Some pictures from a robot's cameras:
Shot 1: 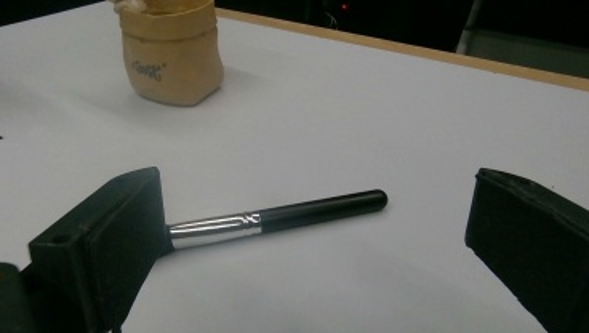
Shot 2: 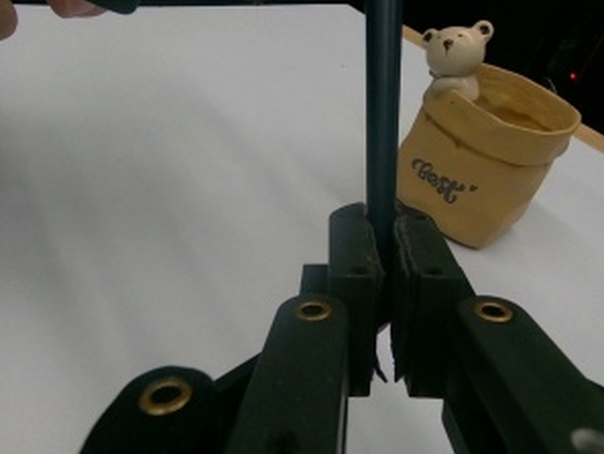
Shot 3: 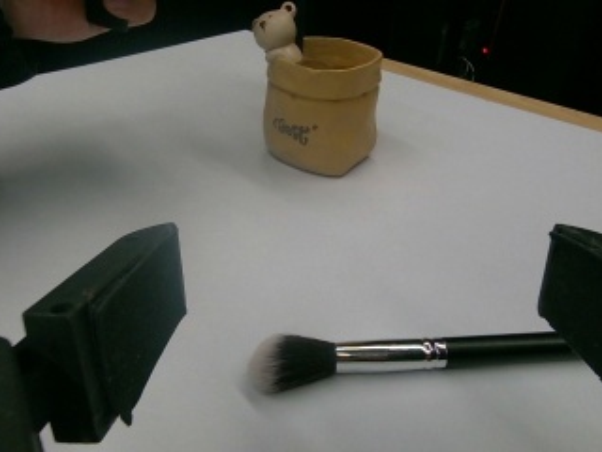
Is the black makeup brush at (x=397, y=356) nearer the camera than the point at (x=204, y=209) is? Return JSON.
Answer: {"result": true}
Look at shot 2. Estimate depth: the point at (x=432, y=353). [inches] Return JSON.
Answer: {"result_in": 3.0}
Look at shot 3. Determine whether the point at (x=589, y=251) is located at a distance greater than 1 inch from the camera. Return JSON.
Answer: {"result": true}
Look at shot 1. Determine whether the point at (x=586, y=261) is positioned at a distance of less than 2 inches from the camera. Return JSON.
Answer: {"result": false}
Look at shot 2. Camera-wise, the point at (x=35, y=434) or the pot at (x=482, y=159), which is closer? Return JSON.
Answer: {"result": "point at (x=35, y=434)"}
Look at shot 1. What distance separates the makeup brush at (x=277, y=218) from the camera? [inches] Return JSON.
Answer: {"result_in": 7.2}
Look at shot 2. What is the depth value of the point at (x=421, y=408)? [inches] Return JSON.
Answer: {"result_in": 6.6}
